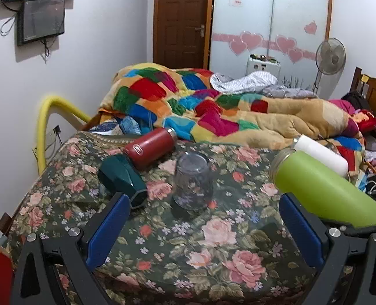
distance between the floral tablecloth at <218, 247> and the spot at <224, 212>: 2.6 in
the floral tablecloth at <218, 247> distance from lens: 9.7 in
depth offset the red flask at <150, 150> relative to the dark teal cup at <123, 180>: 3.2 in
the spot at <160, 14> depth: 83.2 in
further back: the spot at <202, 200> or the spot at <185, 132>: the spot at <185, 132>
depth of the spot at <178, 44>: 93.7 in
